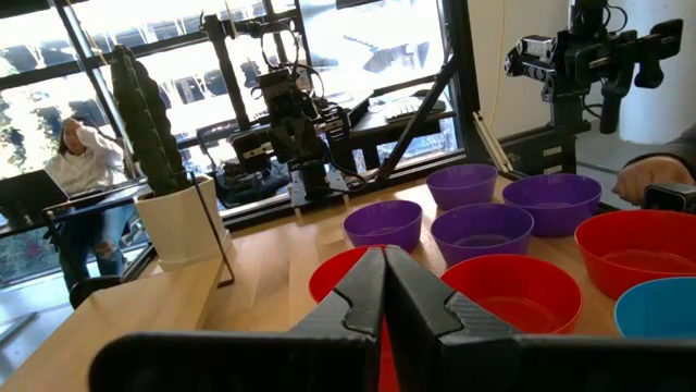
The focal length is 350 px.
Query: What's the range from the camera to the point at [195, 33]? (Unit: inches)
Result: 114.1 inches
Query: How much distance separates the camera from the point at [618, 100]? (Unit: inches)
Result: 26.5 inches
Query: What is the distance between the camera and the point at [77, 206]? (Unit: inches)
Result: 70.7 inches
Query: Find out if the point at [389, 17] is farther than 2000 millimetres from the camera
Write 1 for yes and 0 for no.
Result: 1
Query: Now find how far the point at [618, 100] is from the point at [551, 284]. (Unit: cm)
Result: 54.5 centimetres
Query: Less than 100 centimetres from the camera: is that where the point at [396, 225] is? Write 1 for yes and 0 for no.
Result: 1
